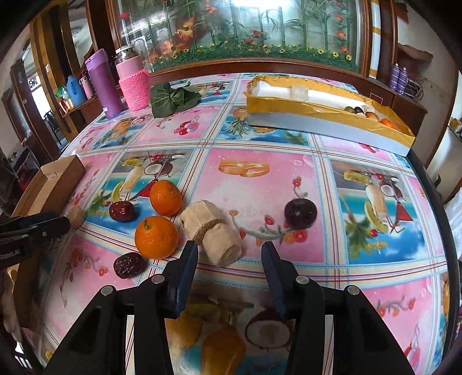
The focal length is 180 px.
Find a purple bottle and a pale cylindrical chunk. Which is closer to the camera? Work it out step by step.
Purple bottle: pixel (111, 103), depth ≈ 37.4 cm
Pale cylindrical chunk: pixel (222, 242), depth ≈ 11.6 cm
Comparison: 11.6 < 37.4
Answer: pale cylindrical chunk
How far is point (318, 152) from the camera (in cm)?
19.5
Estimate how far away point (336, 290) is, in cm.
6.5
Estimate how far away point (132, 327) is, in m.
0.097
